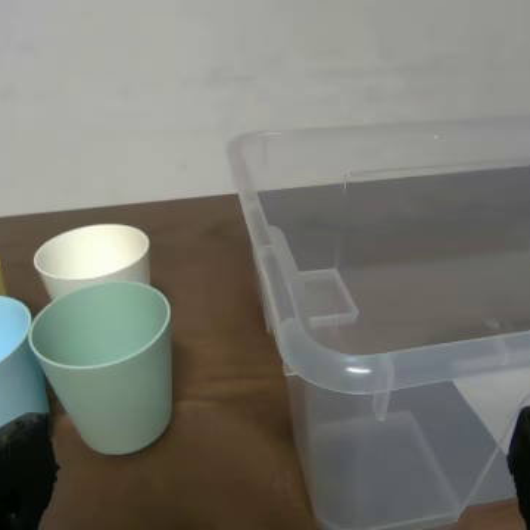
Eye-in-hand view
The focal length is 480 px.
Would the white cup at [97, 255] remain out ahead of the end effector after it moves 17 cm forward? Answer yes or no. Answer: Yes
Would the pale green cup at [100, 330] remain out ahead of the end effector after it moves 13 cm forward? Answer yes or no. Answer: Yes
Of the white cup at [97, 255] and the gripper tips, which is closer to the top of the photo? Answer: The white cup at [97, 255]
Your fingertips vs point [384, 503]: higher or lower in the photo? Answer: Higher
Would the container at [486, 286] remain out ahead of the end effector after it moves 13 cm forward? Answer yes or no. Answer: Yes
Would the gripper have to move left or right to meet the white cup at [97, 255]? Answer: Left
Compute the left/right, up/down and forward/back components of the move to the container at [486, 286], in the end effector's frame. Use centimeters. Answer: 19.0 cm to the right; 13.0 cm down; 30.2 cm forward
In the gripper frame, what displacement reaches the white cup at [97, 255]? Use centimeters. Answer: 13.3 cm to the left; 8.1 cm down; 26.0 cm forward
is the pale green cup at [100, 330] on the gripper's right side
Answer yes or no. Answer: No
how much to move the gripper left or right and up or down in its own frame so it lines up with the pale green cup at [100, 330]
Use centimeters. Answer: 11.0 cm to the left; 10.1 cm down
